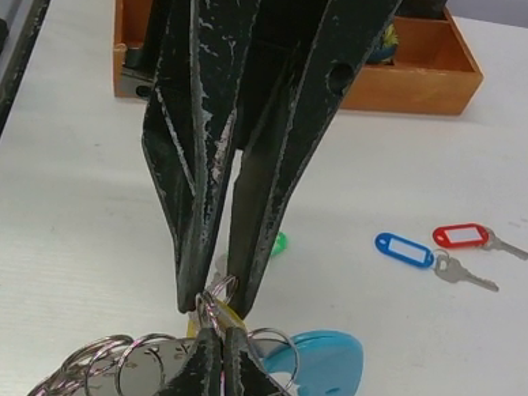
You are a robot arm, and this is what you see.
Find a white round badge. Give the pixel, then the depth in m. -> not in the image
Find the red-tagged key and give the pixel. -> 463,237
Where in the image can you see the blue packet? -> not in frame
